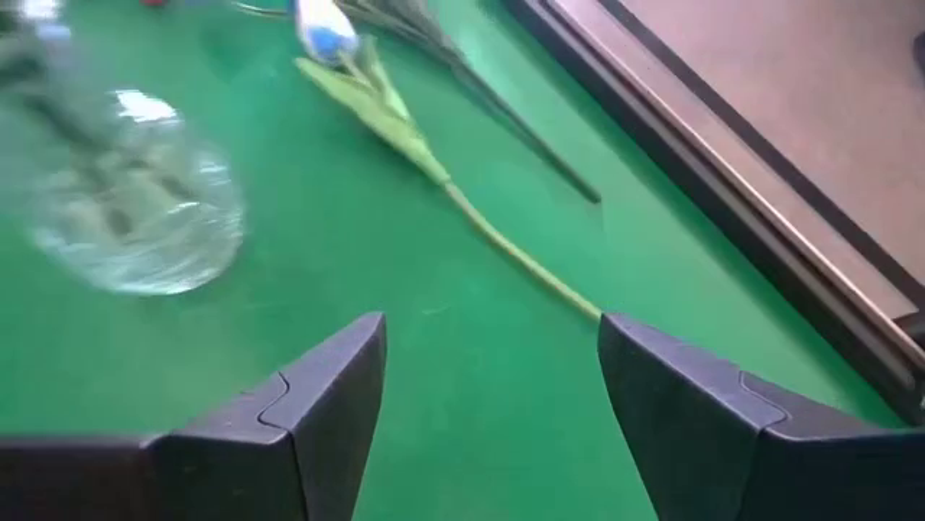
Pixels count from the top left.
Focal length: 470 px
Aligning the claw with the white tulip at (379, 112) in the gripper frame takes 2 in to the left and 2 in up.
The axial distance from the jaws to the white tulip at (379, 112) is 7 in.
